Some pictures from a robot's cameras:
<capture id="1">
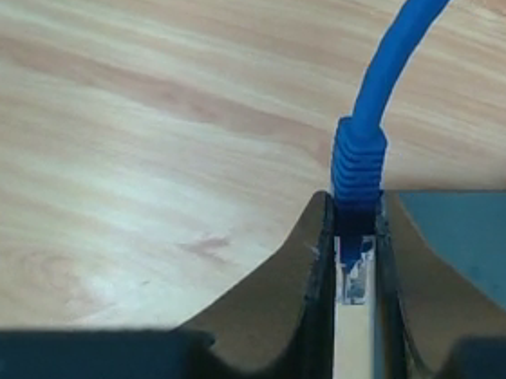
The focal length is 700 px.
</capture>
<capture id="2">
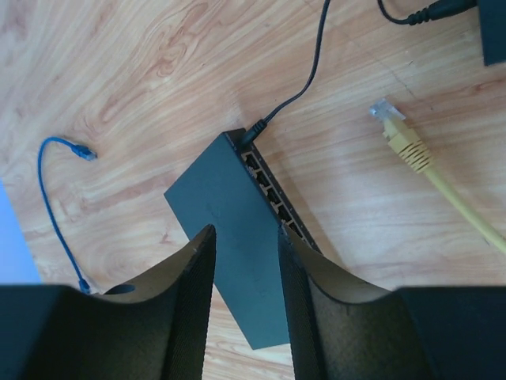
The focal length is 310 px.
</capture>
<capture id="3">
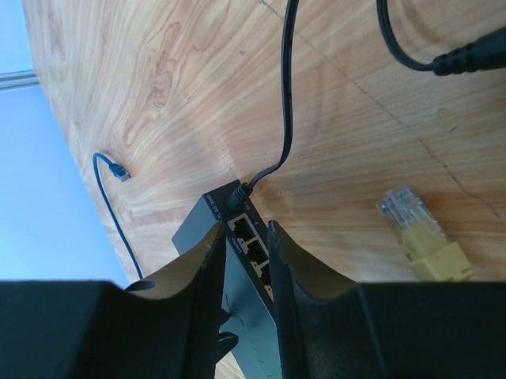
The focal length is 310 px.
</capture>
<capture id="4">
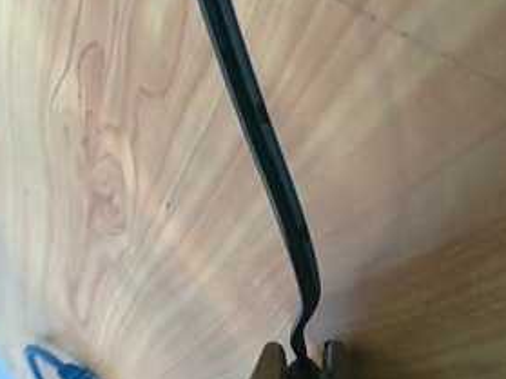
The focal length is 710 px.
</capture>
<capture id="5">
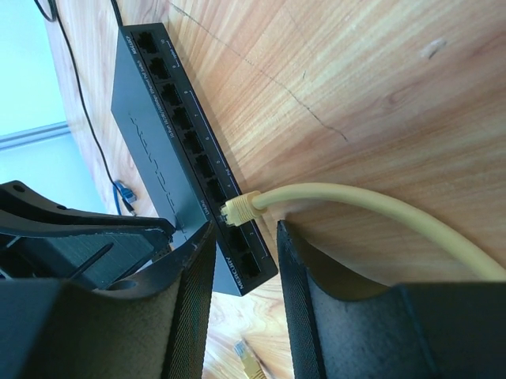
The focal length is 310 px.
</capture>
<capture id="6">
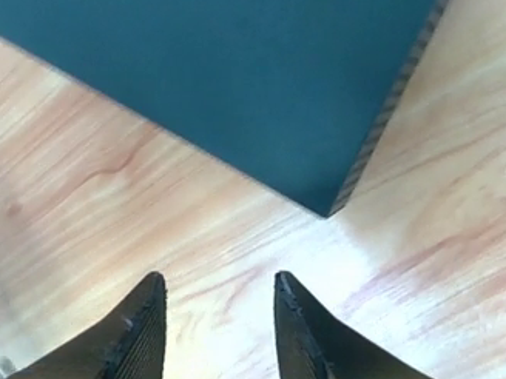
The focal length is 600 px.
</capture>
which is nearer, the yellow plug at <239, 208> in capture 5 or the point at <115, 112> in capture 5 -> the yellow plug at <239, 208> in capture 5
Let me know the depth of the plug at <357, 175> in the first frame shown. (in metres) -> 0.132 metres
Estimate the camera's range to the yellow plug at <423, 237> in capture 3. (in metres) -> 0.090 metres
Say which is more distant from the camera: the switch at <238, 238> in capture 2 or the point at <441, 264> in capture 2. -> the switch at <238, 238> in capture 2
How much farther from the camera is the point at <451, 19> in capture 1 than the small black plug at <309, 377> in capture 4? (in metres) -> 0.185 metres
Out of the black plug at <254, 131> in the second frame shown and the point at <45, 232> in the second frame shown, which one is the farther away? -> the point at <45, 232> in the second frame shown
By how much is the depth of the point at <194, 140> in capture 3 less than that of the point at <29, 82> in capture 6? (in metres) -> 0.034 metres
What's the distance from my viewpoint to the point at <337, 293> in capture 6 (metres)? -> 0.203 metres
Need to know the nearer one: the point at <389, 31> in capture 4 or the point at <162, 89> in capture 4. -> the point at <389, 31> in capture 4
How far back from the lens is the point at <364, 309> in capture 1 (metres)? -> 0.328 metres
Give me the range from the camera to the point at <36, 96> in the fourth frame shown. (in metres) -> 0.226 metres
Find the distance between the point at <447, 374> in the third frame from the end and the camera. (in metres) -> 0.117 metres
